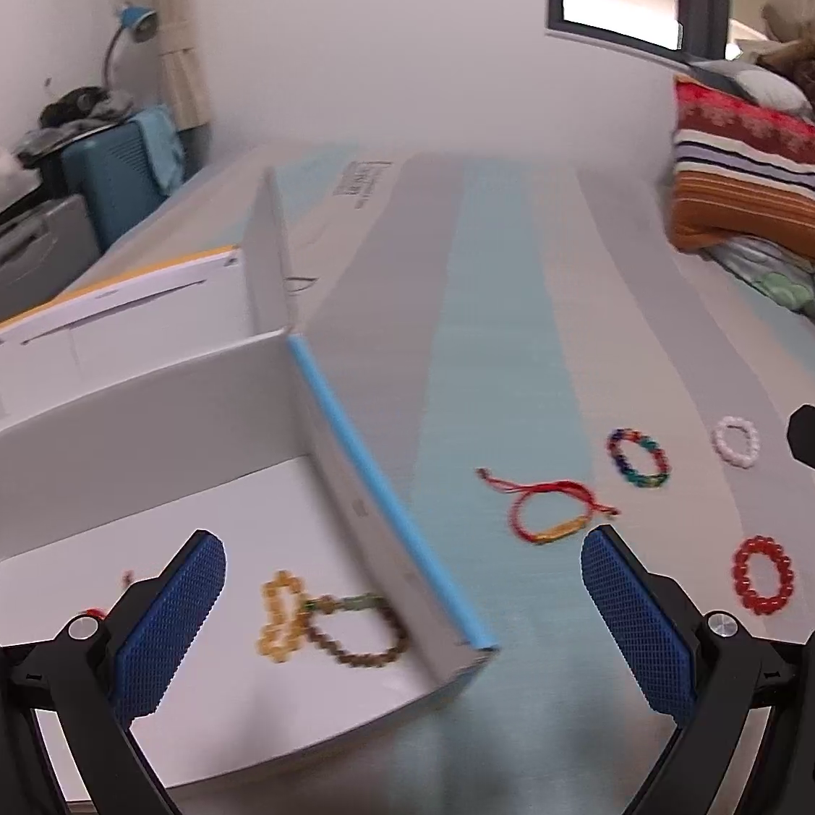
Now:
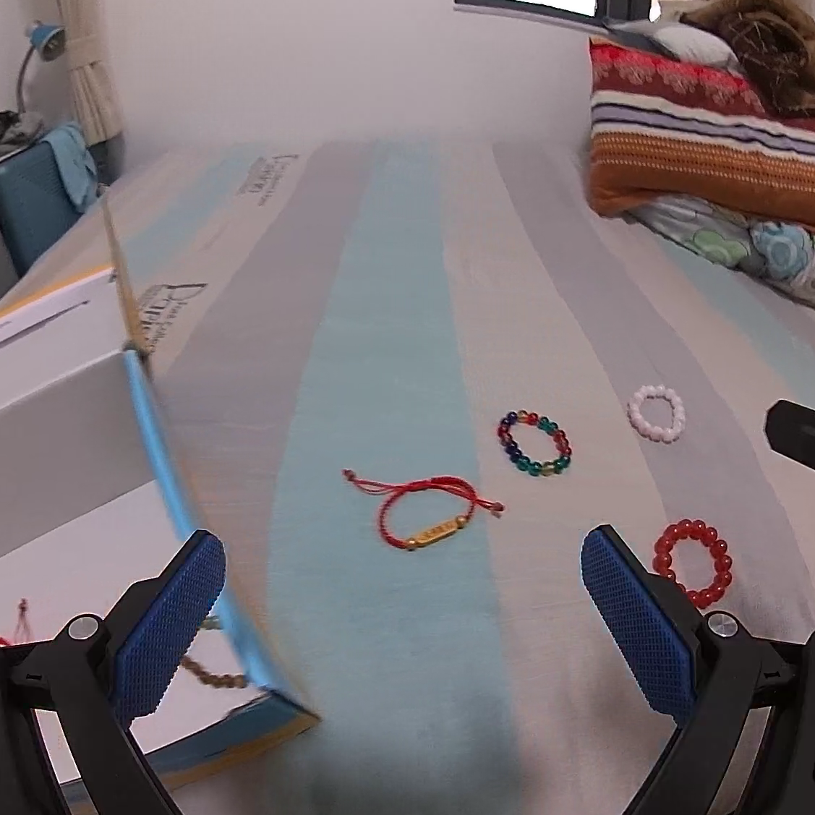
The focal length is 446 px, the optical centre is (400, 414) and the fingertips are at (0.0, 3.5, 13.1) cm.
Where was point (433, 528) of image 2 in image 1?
[558, 526]
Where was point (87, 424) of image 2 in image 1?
[225, 403]
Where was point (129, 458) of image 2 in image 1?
[270, 439]
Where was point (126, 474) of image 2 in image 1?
[261, 454]
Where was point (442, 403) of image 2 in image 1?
[559, 415]
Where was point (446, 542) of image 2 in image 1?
[569, 540]
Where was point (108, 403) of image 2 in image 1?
[261, 383]
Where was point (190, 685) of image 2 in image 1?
[327, 664]
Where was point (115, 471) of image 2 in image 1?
[251, 449]
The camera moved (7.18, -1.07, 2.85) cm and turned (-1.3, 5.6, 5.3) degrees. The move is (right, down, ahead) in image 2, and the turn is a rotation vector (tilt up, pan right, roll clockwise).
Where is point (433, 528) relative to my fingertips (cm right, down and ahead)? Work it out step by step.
Same point in image 1: (558, 526)
Lens distortion: too large to triangulate
Estimated depth ≈ 29.0 cm
Right of the camera ≈ 2.2 cm
Down from the camera ≈ 7.6 cm
From the fingertips = (right, down, depth) - fingertips = (2.2, 7.6, 29.0) - (0.0, 3.5, 13.1) = (2.2, 4.1, 15.9) cm
Between the fingers? no
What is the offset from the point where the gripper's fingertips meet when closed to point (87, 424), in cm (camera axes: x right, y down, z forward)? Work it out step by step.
Same point in image 1: (225, 403)
Lens distortion: too large to triangulate
Estimated depth ≈ 25.3 cm
Right of the camera ≈ -21.7 cm
Down from the camera ≈ 0.7 cm
From the fingertips = (right, down, depth) - fingertips = (-21.7, 0.7, 25.3) - (0.0, 3.5, 13.1) = (-21.7, -2.8, 12.2) cm
Between the fingers? no
